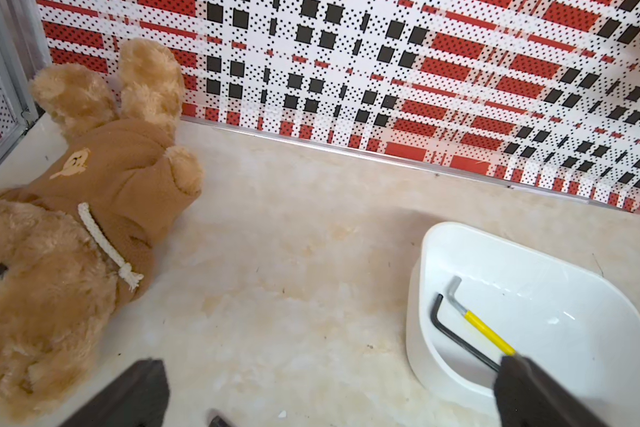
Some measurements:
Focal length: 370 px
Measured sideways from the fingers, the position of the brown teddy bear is 193 millimeters left.
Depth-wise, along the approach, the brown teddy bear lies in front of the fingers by 134 millimeters.
